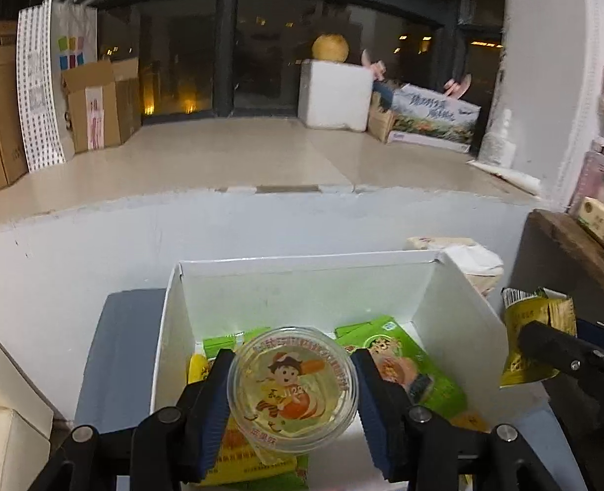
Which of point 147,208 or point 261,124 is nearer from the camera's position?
point 147,208

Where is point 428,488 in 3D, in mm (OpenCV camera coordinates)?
(27, 49, 44)

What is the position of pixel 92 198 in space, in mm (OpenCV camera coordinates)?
(-296, -75, 354)

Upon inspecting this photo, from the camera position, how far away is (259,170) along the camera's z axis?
0.45m

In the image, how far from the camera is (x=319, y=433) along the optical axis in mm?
89

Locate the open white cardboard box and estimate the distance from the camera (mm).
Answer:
(457, 302), 293 mm

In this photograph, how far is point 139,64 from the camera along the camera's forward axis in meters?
0.67

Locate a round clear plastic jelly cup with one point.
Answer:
[293, 393]

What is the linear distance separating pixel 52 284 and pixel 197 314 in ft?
1.01

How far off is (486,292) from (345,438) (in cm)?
31.0

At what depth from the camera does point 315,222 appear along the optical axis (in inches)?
17.39

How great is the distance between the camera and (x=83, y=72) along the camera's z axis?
1.455ft

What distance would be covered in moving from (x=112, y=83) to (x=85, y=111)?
9.1cm

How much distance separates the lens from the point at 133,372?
0.921 ft

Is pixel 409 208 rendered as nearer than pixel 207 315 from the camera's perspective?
No

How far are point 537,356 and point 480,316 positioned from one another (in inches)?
5.96

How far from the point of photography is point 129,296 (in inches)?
15.08

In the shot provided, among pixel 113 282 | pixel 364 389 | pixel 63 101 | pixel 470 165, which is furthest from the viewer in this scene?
pixel 470 165

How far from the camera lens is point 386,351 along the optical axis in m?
0.30
